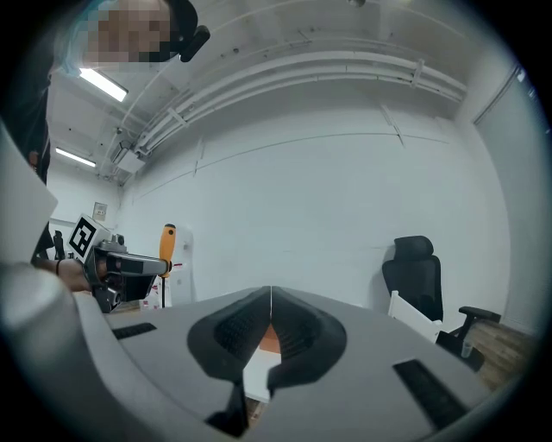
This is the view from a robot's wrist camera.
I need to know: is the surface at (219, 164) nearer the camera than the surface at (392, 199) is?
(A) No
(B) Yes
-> A
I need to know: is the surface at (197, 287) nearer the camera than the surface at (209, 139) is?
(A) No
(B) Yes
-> B
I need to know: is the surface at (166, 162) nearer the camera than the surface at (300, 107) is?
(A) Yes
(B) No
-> B
